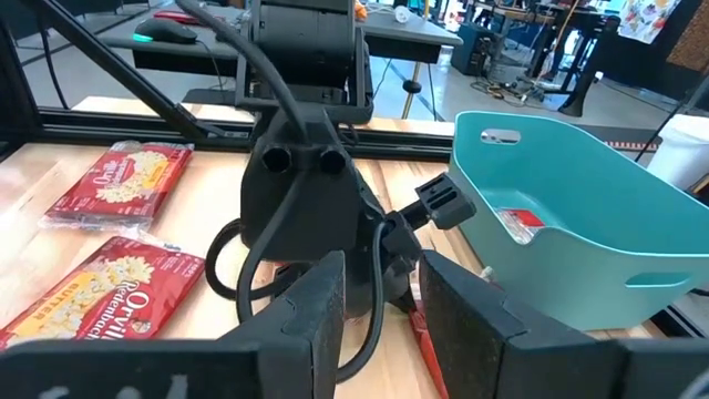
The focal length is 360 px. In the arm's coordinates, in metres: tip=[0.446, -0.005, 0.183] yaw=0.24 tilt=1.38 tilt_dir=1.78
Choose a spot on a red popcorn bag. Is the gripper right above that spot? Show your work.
Red popcorn bag: pixel (114, 200)
Spot straight below the gripper: below the image
Offset right in the image ≈ -0.248 m
Offset up in the image ≈ 0.247 m
Image right, in the arm's axes = (cos(yaw), sin(yaw)) = (cos(0.24), sin(0.24)) = (0.971, 0.238)
Image up, in the arm's axes = (-sin(yaw), cos(yaw)) = (-0.238, 0.971)
Move = offset right * image right + offset up * image up = -0.248 * (0.971, 0.238) + 0.247 * (-0.238, 0.971) = (-0.300, 0.181) m
New position = tip + move = (0.446, -0.005) + (-0.300, 0.181) = (0.146, 0.176) m
Distance to move = sqrt((-0.300)^2 + 0.181^2) = 0.350 m
Lined up (within 0.02 m)? 0.350 >= 0.02, so no
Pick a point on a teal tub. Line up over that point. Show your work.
Teal tub: pixel (612, 258)
Spot straight below the gripper: below the image
Offset right in the image ≈ 0.196 m
Offset up in the image ≈ 0.122 m
Image right, in the arm's axes = (cos(yaw), sin(yaw)) = (cos(0.24), sin(0.24)) = (0.971, 0.238)
Image up, in the arm's axes = (-sin(yaw), cos(yaw)) = (-0.238, 0.971)
Move = offset right * image right + offset up * image up = 0.196 * (0.971, 0.238) + 0.122 * (-0.238, 0.971) = (0.161, 0.165) m
New position = tip + move = (0.446, -0.005) + (0.161, 0.165) = (0.607, 0.160) m
Distance to move = sqrt(0.161^2 + 0.165^2) = 0.231 m
Lined up already (within 0.02 m)? 0.231 >= 0.02, so no
